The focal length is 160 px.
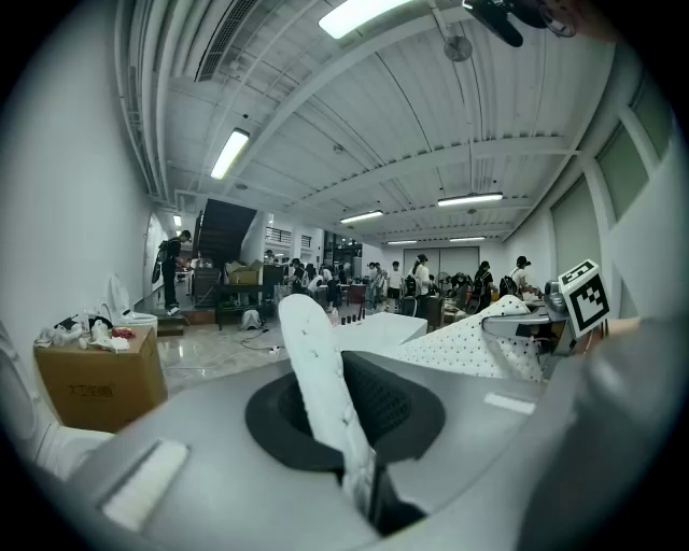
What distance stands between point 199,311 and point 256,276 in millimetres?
1490

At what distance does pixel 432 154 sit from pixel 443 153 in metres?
0.151

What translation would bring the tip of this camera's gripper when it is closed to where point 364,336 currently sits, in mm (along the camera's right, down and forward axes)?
(228, 579, 1412)

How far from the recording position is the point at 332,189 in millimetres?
3033

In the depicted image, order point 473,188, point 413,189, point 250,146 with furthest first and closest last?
point 413,189, point 473,188, point 250,146

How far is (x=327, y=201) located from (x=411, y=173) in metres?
2.071

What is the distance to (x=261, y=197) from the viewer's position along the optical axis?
11.305ft

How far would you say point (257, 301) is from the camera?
3.624m

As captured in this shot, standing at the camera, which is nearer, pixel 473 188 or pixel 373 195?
pixel 473 188

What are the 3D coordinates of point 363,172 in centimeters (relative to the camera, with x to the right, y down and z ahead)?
(39.7, -172.9, 253.1)

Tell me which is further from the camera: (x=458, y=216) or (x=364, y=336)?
(x=458, y=216)

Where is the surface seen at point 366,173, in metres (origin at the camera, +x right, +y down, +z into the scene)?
(0.444, -1.679, 2.486)

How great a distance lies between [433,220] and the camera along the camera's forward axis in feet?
14.349

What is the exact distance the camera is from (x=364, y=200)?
11.857 feet

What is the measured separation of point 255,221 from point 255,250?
873 mm

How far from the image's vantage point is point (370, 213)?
3592 mm

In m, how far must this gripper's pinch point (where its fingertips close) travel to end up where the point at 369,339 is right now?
1.470

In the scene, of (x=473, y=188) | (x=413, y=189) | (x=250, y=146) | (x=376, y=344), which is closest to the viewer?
(x=376, y=344)

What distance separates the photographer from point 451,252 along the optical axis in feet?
17.479

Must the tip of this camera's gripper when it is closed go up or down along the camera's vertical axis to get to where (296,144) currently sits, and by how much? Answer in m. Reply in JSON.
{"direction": "up", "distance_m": 1.841}

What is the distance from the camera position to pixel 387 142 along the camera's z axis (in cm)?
178.0

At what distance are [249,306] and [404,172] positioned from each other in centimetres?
384.6

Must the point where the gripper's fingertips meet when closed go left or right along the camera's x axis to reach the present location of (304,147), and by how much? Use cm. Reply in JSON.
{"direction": "left", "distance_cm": 52.5}

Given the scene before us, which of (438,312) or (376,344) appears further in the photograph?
(438,312)

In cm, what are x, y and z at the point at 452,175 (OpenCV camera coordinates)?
(194.5, -167.5, 223.0)

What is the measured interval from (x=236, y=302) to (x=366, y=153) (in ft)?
12.119

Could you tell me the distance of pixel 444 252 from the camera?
5476 mm
